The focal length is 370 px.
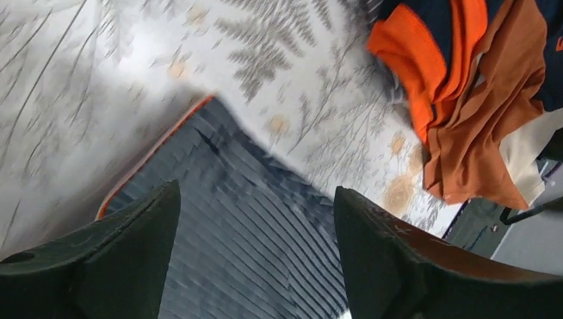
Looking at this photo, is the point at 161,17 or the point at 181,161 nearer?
the point at 161,17

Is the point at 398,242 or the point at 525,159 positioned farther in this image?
the point at 525,159

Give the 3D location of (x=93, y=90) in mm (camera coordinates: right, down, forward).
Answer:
(-99, -36, 188)

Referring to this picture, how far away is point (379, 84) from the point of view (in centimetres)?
30.3

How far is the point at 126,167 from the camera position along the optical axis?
208 mm

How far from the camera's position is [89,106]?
0.620 feet

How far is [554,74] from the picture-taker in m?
0.364

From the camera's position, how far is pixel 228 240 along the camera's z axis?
26.0 cm

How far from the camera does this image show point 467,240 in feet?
1.498

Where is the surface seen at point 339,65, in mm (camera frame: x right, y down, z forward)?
(43, -69, 276)

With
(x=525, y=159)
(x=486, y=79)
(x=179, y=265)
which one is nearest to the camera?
(x=179, y=265)

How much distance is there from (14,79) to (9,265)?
14.0 centimetres

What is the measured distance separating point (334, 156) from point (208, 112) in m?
0.116

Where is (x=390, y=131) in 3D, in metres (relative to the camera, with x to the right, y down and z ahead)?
(0.095, -0.025, 0.327)

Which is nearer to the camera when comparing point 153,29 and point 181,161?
point 153,29

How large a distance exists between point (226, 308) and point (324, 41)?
20.5 cm

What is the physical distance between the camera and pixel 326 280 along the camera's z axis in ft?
1.058

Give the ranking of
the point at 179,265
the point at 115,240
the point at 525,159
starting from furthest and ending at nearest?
the point at 525,159 → the point at 179,265 → the point at 115,240

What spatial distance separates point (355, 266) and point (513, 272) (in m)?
0.055

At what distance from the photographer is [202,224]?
0.808 feet

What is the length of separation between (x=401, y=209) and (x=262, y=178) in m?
0.172

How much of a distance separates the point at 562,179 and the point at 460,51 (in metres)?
0.416

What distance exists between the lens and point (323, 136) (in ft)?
0.937
